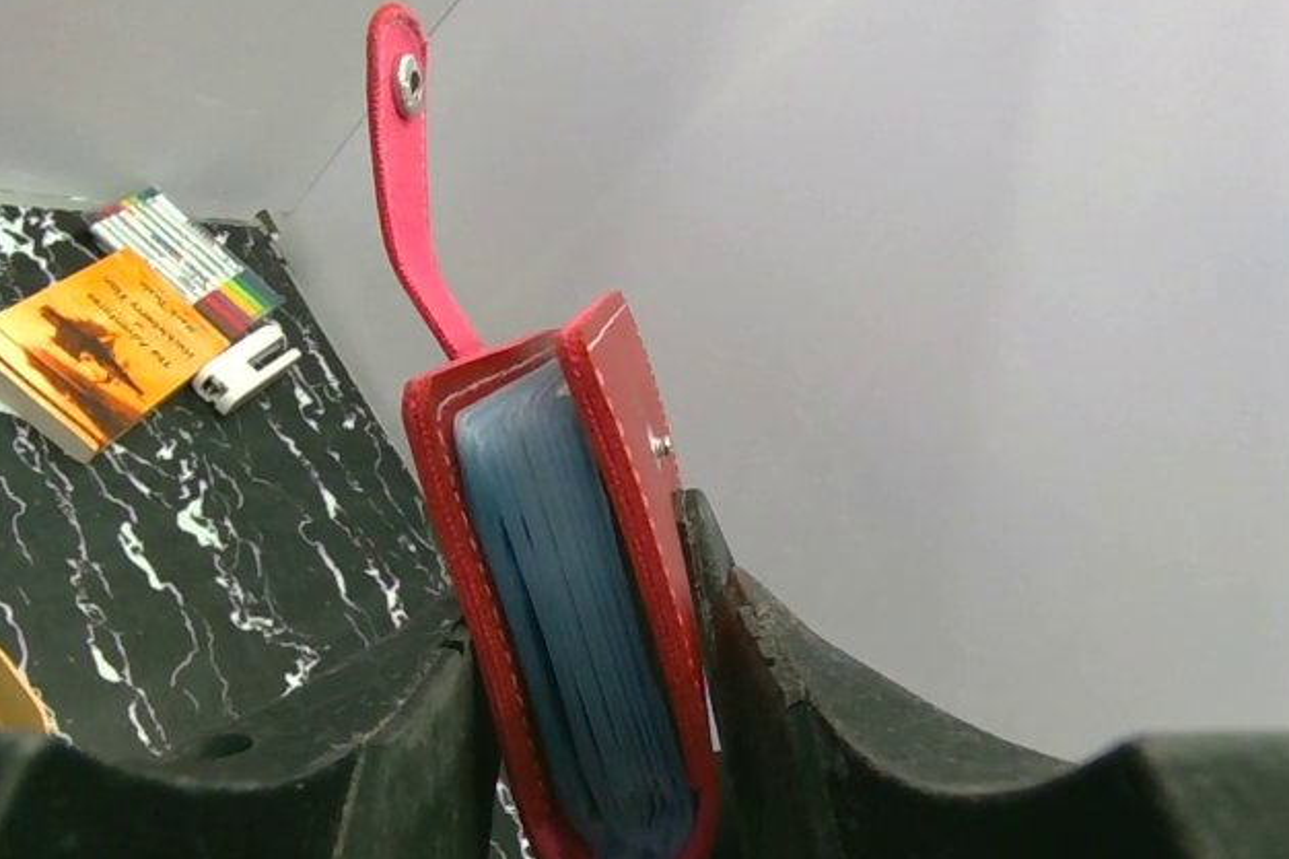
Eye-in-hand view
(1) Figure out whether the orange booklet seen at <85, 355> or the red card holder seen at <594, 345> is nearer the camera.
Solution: The red card holder
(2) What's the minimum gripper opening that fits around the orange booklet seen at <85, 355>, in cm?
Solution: Approx. 11.2 centimeters
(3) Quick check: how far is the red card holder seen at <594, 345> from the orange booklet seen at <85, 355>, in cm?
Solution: Approx. 63.2 centimeters
